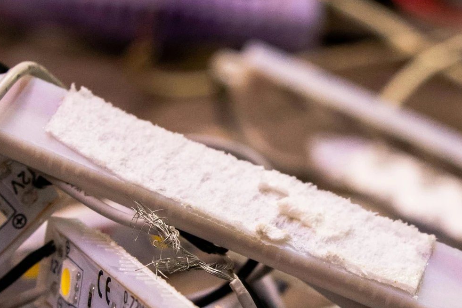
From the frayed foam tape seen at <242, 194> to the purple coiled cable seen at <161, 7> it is 172 millimeters.
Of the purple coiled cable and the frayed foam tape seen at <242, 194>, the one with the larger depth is the purple coiled cable.
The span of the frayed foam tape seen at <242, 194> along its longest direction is 47 millimeters.
